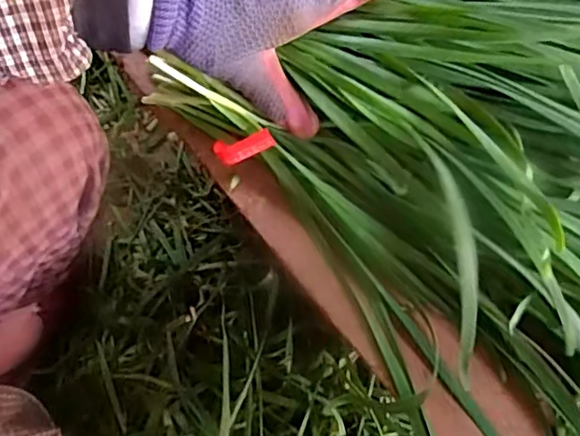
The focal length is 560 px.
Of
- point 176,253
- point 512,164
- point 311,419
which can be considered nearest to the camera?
point 512,164

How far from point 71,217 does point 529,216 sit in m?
0.286

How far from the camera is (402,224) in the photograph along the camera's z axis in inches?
14.38

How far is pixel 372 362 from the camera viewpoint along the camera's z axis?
0.360 m

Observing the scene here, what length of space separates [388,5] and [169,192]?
0.492m

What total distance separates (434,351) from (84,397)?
42.8cm

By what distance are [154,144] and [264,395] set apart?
40.5 cm

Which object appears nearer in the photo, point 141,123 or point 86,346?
point 86,346

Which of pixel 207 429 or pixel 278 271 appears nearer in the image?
pixel 207 429

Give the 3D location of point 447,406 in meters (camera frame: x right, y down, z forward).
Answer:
(0.096, 0.114, 0.346)

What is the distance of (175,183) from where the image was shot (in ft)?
2.567

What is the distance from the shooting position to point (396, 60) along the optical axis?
33.7 cm

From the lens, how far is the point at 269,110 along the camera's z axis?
361 millimetres

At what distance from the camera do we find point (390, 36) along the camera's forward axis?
0.340 metres

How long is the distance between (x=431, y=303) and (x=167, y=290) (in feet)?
1.240

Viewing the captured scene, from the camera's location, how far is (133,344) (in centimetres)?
65.0

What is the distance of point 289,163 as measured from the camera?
37.4cm

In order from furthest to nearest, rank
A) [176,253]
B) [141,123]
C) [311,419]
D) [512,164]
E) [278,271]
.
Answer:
1. [141,123]
2. [176,253]
3. [278,271]
4. [311,419]
5. [512,164]

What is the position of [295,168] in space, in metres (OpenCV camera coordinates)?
(0.004, -0.033, 0.374)

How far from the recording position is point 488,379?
353mm

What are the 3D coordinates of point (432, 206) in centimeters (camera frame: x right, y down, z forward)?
(9.0, -0.8, 35.3)

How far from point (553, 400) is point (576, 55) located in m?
0.210
